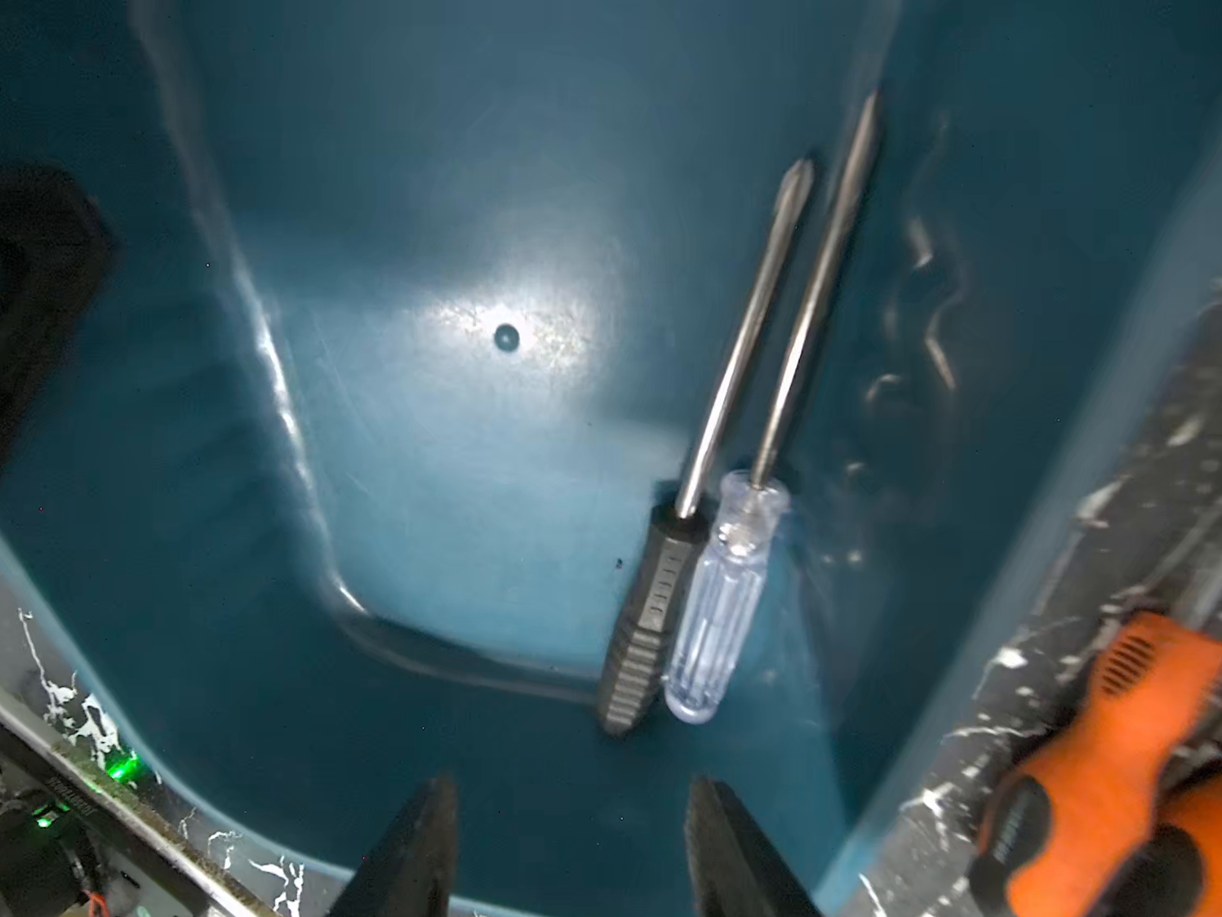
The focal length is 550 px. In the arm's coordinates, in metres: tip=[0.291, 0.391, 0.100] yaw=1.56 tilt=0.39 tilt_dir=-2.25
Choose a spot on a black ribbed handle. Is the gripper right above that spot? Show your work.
Black ribbed handle: pixel (646, 612)
Where the gripper would land: (647, 644)
Error right in the image ≈ 0.000 m
Error up in the image ≈ 0.009 m
Image right, in the arm's axes = (cos(yaw), sin(yaw)) = (cos(1.56), sin(1.56)) = (0.011, 1.000)
Image up, in the arm's axes = (-sin(yaw), cos(yaw)) = (-1.000, 0.011)
Move = error right × image right + error up × image up = 0.000 × (0.011, 1.000) + 0.009 × (-1.000, 0.011) = (-0.009, 0.000) m
Target = tip + move = (0.291, 0.391) + (-0.009, 0.000) = (0.282, 0.391) m
Distance to move = √((-0.009)² + 0.000²) = 0.009 m
Lined up (within 0.02 m)? 0.009 < 0.02, so yes
